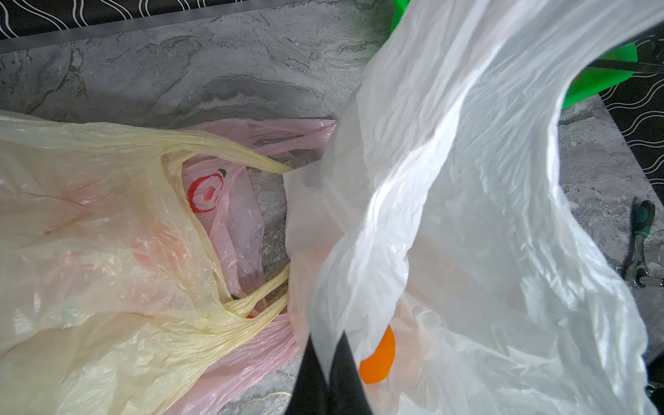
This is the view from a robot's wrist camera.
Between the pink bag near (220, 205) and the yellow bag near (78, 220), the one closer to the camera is the yellow bag.
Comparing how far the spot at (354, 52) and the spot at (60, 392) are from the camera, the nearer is the spot at (60, 392).
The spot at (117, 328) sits 23 centimeters from the camera.
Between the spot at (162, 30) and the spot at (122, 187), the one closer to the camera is the spot at (122, 187).
